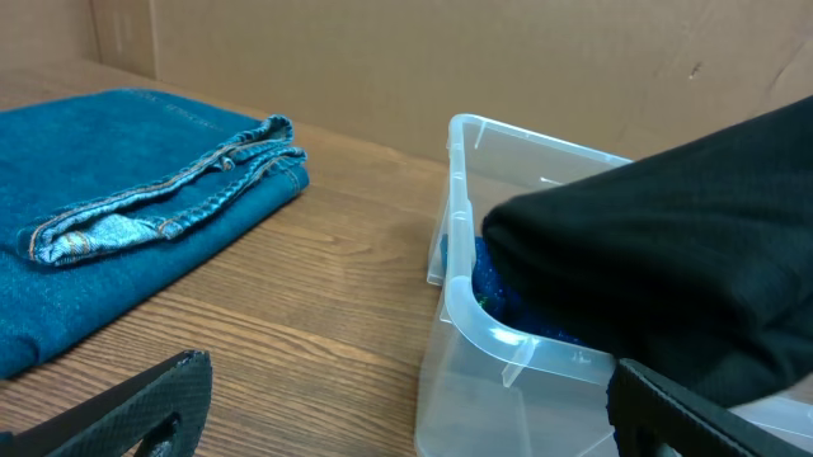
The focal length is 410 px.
Which is closest to the gripper fingers — the container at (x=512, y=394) or the blue cloth at (x=111, y=227)? Answer in a sentence.
Answer: That's the container.
